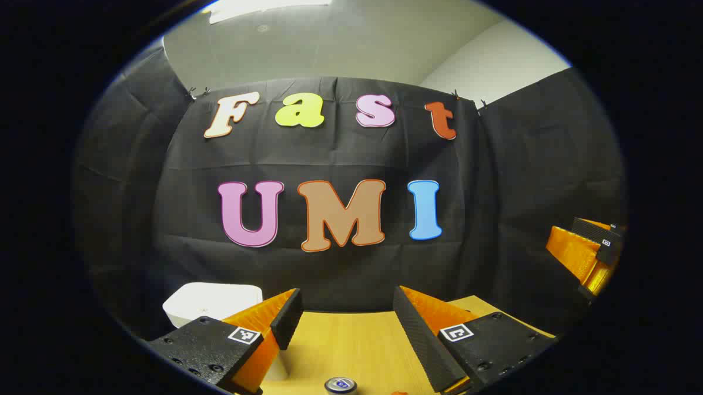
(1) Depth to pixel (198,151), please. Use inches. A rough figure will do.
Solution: I'd estimate 25 inches.
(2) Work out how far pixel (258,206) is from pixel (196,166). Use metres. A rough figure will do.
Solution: Approximately 0.42 metres.
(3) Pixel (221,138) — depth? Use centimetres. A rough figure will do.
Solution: About 67 centimetres.
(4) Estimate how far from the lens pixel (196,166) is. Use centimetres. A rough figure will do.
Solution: Somewhere near 63 centimetres.
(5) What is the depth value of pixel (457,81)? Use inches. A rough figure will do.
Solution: Roughly 43 inches.
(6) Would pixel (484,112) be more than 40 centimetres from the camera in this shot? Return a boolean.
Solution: True
